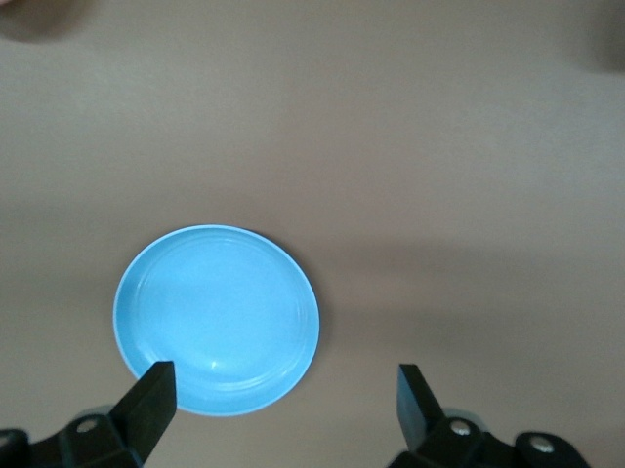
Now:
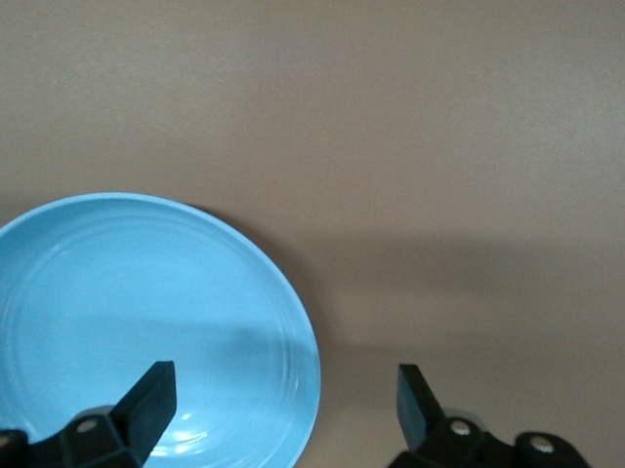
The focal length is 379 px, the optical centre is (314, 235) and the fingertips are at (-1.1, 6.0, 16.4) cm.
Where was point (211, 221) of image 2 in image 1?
[258, 238]
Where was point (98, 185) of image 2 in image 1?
[192, 220]
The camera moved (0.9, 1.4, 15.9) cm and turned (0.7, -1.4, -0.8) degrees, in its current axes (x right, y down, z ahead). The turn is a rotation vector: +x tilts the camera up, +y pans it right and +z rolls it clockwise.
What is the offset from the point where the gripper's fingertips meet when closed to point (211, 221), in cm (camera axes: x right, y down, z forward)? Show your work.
Same point in image 1: (258, 238)
Lens distortion: small
Corrected for the turn = (258, 238) rotated by (-0.7, 1.4, 0.8) degrees = (267, 242)
Shift in x = 267 - 211 = 56 px
Pixels from centre = 267 - 314 = -47 px
Depth = (focal length · move right - pixels from centre · move ahead) / shift = (379 · 0.9 - (-47) · 15.9) / 56 = (341.1 - (-747.3)) / 56 = 1088.4 / 56 = 19.4 cm
Right of the camera = (x - centre x) · depth / focal length = (211 - 314) · 19.4 / 379 = -5.3 cm
Down from the camera = (y - centre y) · depth / focal length = (221 - 235) · 19.4 / 379 = -0.7 cm
From the fingertips = (right, down, depth) - fingertips = (-5.3, -0.7, 19.4) - (-1.1, 6.0, 16.4) = (-4.2, -6.7, 3.0) cm
Would the fingertips close on that exact spot? no
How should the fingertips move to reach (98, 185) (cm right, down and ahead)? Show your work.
Same point in image 1: (192, 220)
Lens distortion: small
Corrected for the turn = (192, 220) rotated by (-0.7, 1.4, 0.8) degrees = (202, 223)
Shift in x = 202 - 98 = 104 px
Pixels from centre = 202 - 314 = -112 px
Depth = (focal length · move right - pixels from centre · move ahead) / shift = (379 · 0.9 - (-112) · 15.9) / 104 = (341.1 - (-1780.8)) / 104 = 2121.9 / 104 = 20.4 cm
Right of the camera ≈ -11.8 cm
Down from the camera ≈ -2.7 cm
From the fingertips = (right, down, depth) - fingertips = (-11.8, -2.7, 20.4) - (-1.1, 6.0, 16.4) = (-10.7, -8.7, 4.0) cm
Would the fingertips close on that exact spot? no
